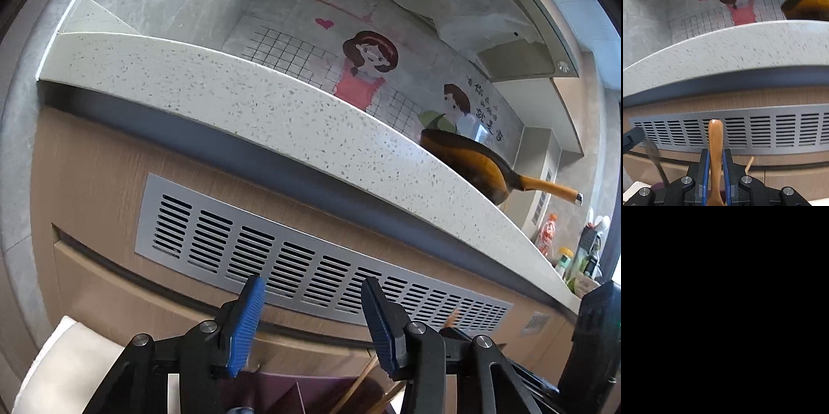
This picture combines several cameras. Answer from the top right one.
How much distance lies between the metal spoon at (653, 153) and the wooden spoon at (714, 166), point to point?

24.2 centimeters

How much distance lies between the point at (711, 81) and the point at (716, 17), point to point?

66.3 centimeters

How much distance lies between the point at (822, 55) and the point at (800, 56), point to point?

3.0 centimeters

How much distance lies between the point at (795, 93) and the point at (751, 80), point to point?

6.3 centimeters

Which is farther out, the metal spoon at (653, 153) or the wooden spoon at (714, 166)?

the metal spoon

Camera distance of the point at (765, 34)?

13.5 centimeters

